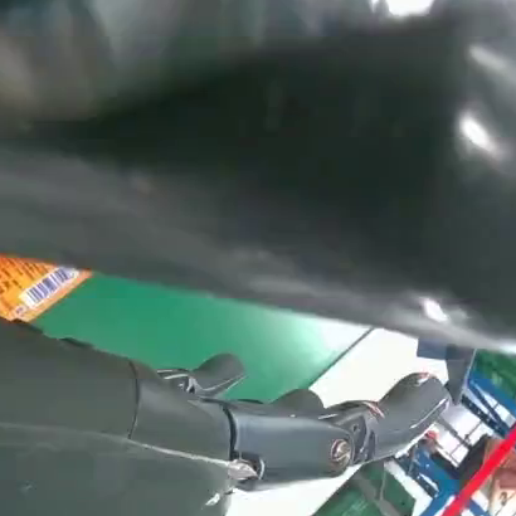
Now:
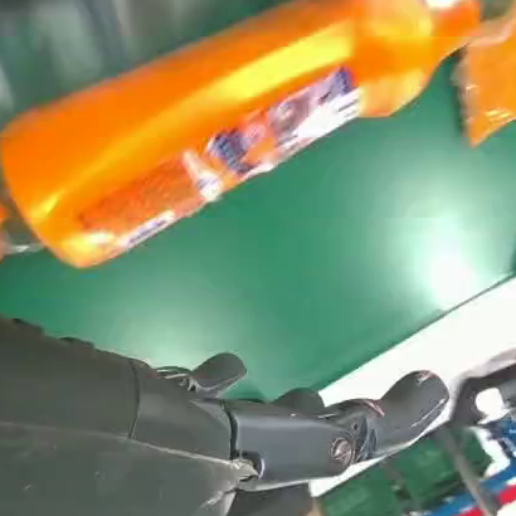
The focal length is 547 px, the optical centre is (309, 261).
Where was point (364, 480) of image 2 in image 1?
out of view
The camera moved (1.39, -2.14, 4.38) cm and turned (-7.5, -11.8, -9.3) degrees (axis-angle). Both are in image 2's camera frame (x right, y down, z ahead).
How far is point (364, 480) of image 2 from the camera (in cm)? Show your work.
Same point in image 1: out of view, so can't triangulate
Estimated depth ≈ 256.9 cm
